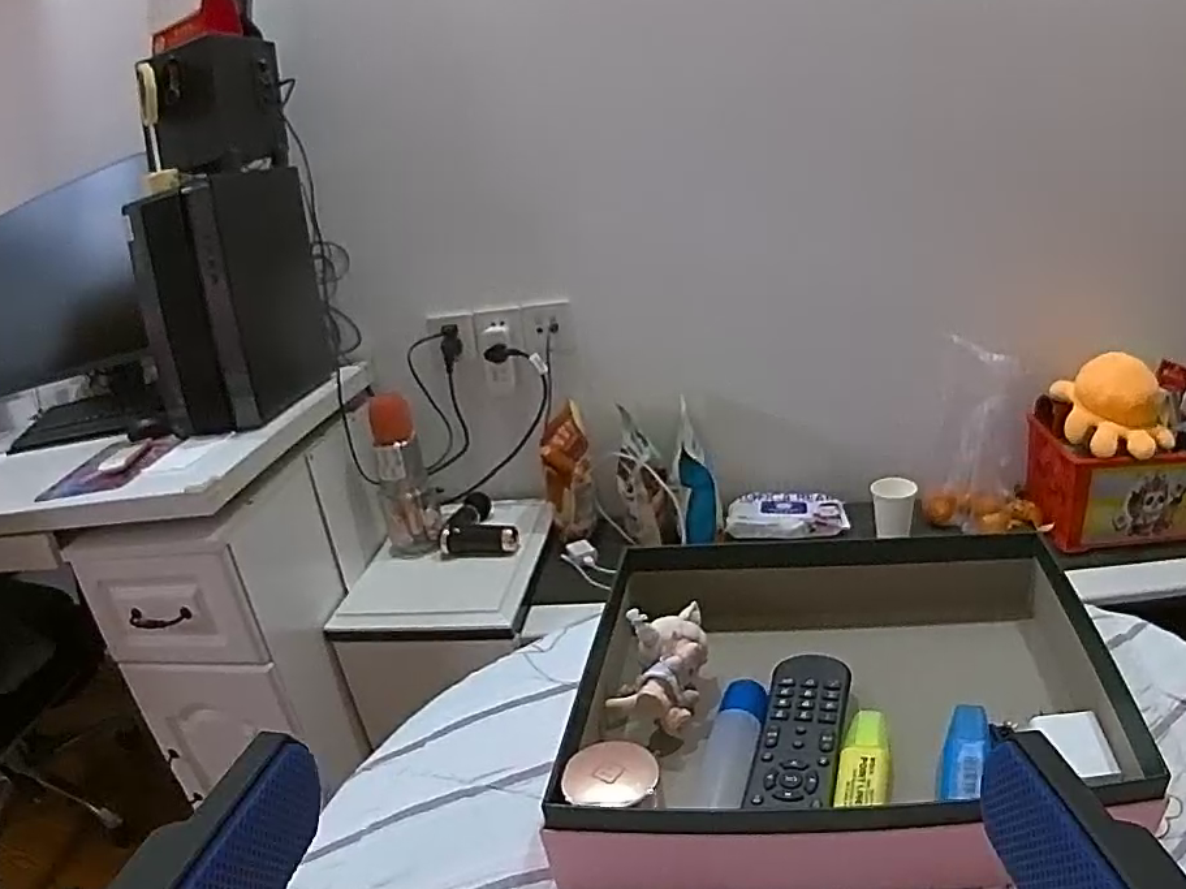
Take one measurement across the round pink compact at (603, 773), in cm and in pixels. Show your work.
Actual span ≈ 4.3 cm
Endpoints: (564, 772), (661, 776)
Span in pixels = √((661 - 564)² + (776 - 772)²) = 97 px
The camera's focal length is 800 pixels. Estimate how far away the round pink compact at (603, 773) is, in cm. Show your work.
Depth = focal length · actual span / span in pixels = 800 · 4.3 / 97 = 35.5 cm
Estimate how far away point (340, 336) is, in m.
1.321
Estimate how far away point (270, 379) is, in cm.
106.1
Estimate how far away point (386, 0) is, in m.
1.069
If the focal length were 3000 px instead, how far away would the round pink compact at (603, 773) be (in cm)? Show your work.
Depth = focal length · actual span / span in pixels = 3000 · 4.3 / 97 = 133.0 cm
